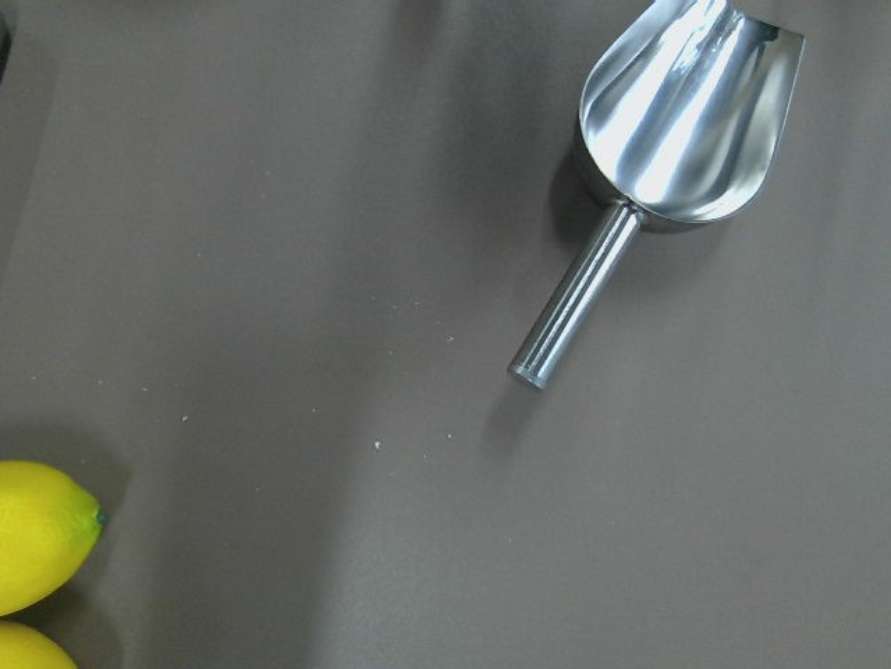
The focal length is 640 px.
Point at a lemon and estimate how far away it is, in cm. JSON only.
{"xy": [35, 537], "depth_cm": 27.4}
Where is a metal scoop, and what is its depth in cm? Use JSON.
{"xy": [682, 126], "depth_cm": 31.6}
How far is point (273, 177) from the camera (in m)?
0.333
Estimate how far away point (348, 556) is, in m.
0.327
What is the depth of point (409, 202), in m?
0.336
